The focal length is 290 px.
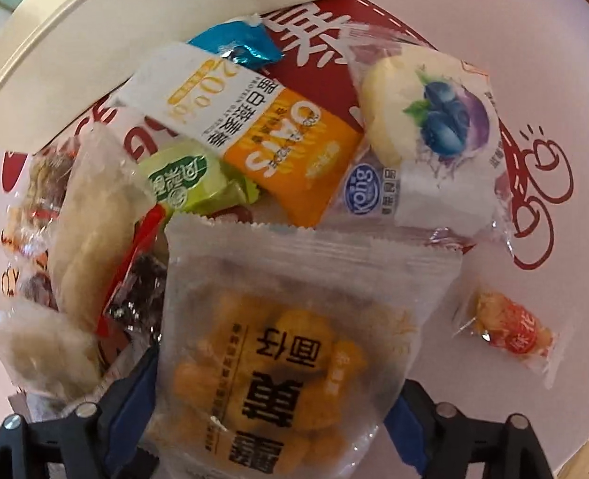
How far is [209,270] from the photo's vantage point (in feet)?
0.278

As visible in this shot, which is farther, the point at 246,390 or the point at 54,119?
the point at 54,119

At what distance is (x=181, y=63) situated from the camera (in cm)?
10.8

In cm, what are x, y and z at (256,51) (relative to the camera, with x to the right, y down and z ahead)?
(-1.7, -9.9, 12.6)

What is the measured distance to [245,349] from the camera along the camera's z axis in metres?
0.080

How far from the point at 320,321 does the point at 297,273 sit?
1.6 cm

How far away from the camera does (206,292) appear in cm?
8.4

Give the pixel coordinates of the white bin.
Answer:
[124,39]

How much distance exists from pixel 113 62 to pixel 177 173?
0.106 m

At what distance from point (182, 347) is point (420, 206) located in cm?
9.3

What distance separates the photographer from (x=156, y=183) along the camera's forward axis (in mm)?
127

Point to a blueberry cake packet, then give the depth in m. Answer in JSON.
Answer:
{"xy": [429, 123], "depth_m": 0.086}

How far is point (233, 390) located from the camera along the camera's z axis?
0.079 metres

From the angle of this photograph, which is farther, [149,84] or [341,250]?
[149,84]

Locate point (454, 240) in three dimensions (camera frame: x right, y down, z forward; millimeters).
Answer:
(72, -1, 114)

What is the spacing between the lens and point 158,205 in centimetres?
11.6

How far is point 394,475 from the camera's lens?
108 millimetres

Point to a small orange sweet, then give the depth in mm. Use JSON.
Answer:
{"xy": [508, 330], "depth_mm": 92}

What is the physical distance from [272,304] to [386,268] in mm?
35

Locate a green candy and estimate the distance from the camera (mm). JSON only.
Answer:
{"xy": [185, 180], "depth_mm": 125}
